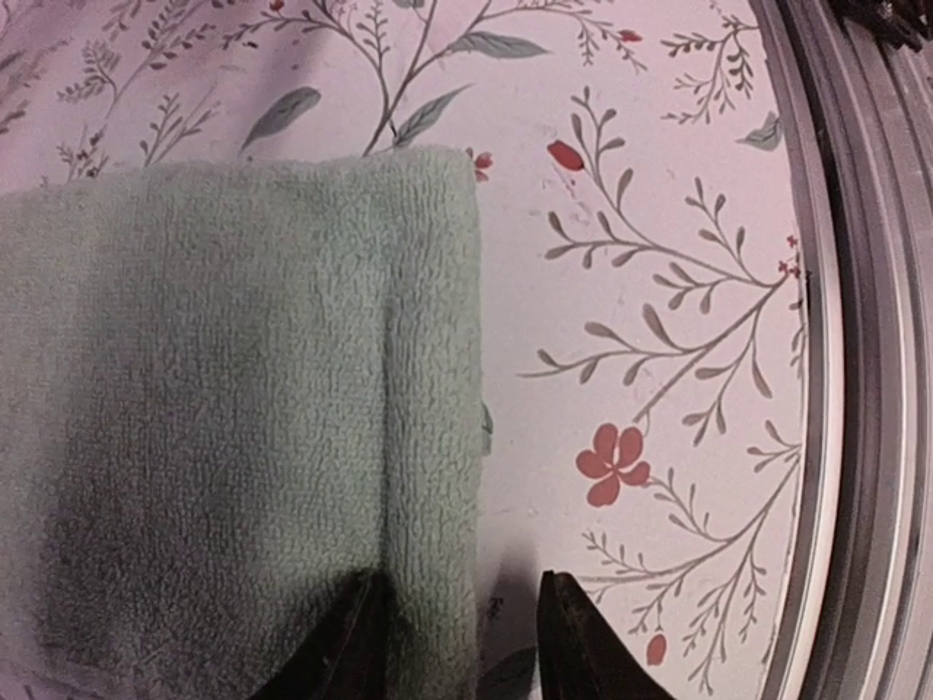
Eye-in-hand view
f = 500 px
gripper translation to the towel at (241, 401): Left 0.045 m, up 0.036 m, forward 0.017 m
